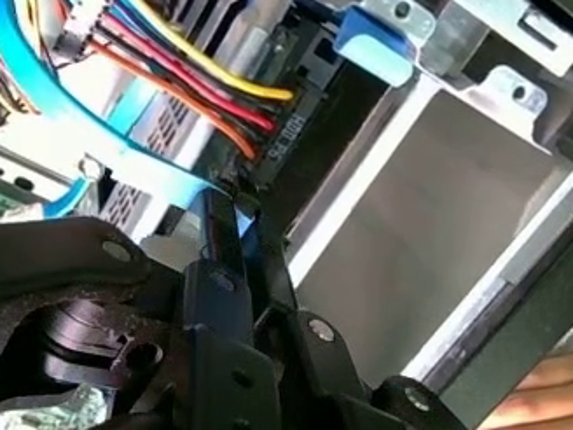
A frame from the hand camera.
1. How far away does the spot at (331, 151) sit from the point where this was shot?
About 17.0 centimetres.
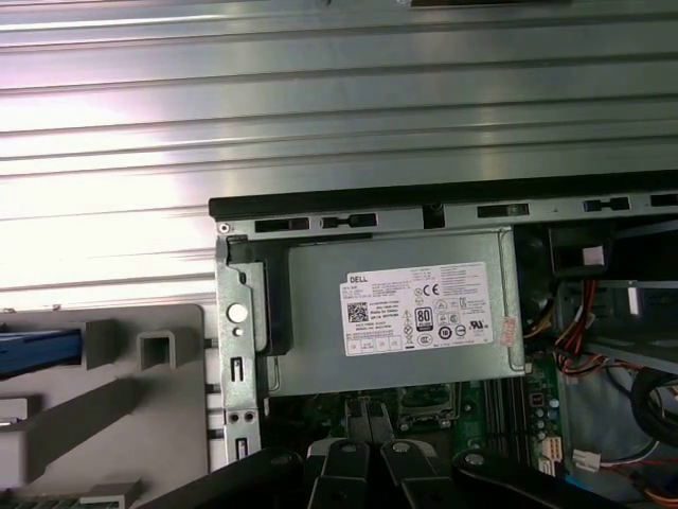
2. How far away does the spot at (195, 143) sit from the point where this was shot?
About 37.5 centimetres.
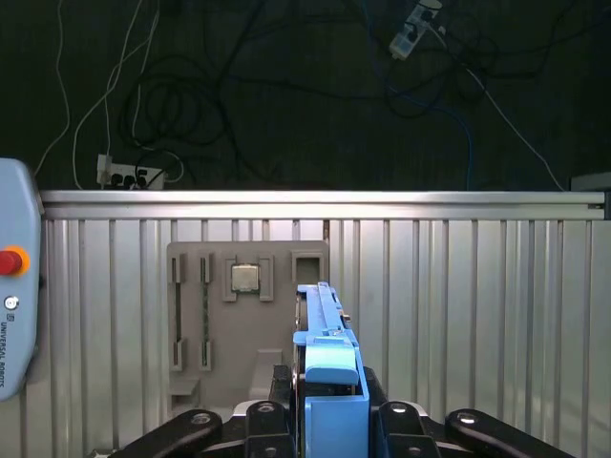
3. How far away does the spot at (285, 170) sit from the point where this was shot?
About 129.8 centimetres.
